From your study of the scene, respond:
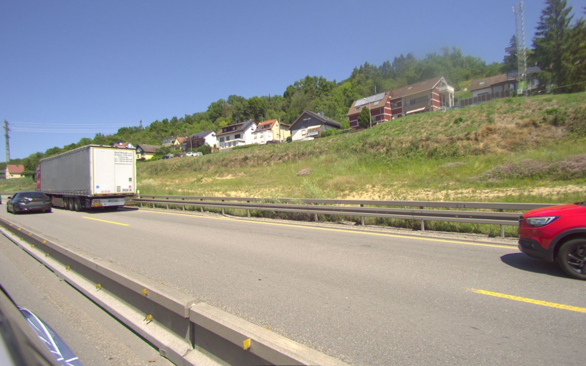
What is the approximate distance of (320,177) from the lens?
31.0 m

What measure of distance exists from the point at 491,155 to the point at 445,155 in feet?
16.3

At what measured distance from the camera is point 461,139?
2748 centimetres

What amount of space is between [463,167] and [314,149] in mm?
32048

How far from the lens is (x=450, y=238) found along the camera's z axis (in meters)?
7.78

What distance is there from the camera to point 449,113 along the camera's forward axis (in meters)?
33.0

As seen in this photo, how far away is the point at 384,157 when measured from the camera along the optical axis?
31.1 metres

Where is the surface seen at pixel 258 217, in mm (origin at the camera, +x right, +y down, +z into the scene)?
(-1385, 1600, 14283)

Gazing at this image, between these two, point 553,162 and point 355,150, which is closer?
point 553,162

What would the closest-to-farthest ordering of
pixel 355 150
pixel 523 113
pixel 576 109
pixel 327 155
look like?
pixel 576 109, pixel 523 113, pixel 355 150, pixel 327 155

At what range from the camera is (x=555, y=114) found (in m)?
26.2

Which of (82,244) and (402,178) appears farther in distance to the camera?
(402,178)

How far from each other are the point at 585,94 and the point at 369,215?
32185 millimetres

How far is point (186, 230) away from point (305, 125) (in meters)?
71.8

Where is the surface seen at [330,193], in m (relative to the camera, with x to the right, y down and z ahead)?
(1.69, 0.44, 12.40)

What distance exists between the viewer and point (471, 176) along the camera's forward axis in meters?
18.9

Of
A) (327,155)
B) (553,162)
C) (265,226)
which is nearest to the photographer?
(265,226)

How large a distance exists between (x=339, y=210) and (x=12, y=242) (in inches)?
388

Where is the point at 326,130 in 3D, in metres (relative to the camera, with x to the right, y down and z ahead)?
(9.65, -12.60, 77.48)

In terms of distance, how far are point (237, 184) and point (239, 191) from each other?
6.78m

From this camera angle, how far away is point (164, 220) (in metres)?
14.2

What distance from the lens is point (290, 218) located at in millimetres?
12586

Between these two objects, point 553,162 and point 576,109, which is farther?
point 576,109
